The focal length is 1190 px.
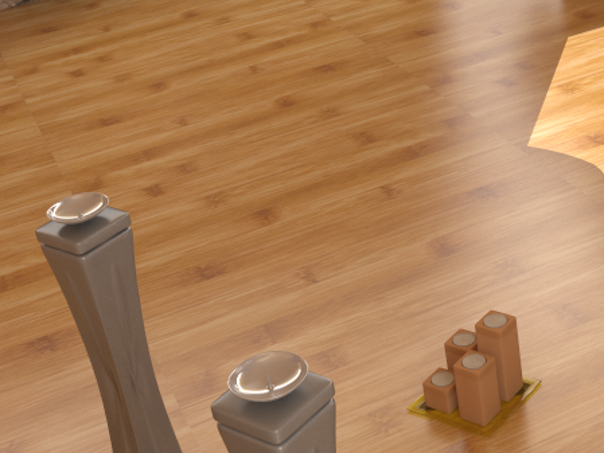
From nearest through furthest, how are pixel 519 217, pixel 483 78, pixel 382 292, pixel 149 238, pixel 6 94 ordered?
pixel 382 292, pixel 519 217, pixel 149 238, pixel 483 78, pixel 6 94

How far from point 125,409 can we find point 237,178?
3.49 ft

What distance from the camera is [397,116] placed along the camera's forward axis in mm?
2642

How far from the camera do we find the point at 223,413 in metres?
1.04

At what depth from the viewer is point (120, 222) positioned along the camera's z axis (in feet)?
4.56

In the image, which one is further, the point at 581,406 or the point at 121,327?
the point at 581,406

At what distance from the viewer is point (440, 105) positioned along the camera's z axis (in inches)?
105

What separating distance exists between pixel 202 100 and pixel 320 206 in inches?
27.6

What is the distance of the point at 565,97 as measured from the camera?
2.58 m

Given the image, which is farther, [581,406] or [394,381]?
[394,381]

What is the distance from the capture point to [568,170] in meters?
2.28

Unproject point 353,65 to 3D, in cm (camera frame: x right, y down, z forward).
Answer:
(13, -40, 296)

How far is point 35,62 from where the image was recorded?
336cm

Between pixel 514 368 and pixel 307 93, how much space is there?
1296 mm

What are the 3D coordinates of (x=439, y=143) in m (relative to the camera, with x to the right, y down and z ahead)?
(0.29, -0.17, 2.49)

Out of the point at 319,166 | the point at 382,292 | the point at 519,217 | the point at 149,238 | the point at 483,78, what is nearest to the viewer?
the point at 382,292

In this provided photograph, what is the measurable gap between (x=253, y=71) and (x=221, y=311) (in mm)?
1107

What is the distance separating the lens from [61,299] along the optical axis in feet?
7.18

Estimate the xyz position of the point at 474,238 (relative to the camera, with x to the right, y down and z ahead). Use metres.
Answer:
(0.31, 0.02, 2.12)

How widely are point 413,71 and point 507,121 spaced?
1.33 ft

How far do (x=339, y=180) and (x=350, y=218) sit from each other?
16 centimetres

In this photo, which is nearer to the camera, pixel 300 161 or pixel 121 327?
pixel 121 327

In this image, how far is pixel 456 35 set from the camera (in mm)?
3029
